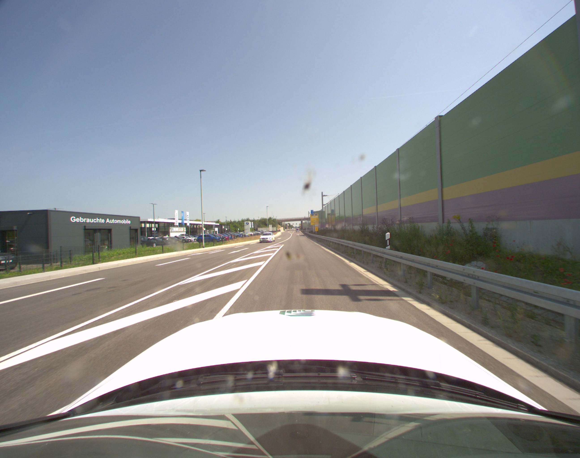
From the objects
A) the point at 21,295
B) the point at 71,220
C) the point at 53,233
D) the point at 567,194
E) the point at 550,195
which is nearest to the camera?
the point at 567,194

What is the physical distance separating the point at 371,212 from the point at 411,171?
6568mm

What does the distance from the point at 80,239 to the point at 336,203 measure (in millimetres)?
29562

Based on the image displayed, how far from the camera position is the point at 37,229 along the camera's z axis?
1674 cm

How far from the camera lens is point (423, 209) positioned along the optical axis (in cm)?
1081

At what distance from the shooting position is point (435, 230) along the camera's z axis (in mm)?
8732

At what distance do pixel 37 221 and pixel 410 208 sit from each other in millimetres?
26514

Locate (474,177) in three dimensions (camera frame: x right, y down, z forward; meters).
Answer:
(6.39, -1.77, 7.66)

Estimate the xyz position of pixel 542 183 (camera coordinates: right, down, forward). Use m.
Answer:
(6.41, -1.14, 5.60)

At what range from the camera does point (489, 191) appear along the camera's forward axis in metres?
7.12

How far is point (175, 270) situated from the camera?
9.33 metres

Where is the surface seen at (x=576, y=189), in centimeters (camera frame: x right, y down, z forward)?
(641, -85, 492)

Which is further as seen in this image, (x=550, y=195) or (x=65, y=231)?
(x=65, y=231)

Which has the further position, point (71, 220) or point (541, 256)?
point (71, 220)

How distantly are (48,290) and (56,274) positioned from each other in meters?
3.86

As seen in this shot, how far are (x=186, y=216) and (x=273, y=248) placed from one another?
48.4 metres

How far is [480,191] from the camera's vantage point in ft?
24.4

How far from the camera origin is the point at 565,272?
403cm

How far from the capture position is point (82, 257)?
17924mm

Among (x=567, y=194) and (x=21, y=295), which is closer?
(x=567, y=194)

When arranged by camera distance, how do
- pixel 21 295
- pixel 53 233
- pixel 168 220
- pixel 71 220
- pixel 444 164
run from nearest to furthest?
pixel 21 295 < pixel 444 164 < pixel 53 233 < pixel 71 220 < pixel 168 220

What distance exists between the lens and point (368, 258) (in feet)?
35.6

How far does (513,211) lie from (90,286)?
516 inches
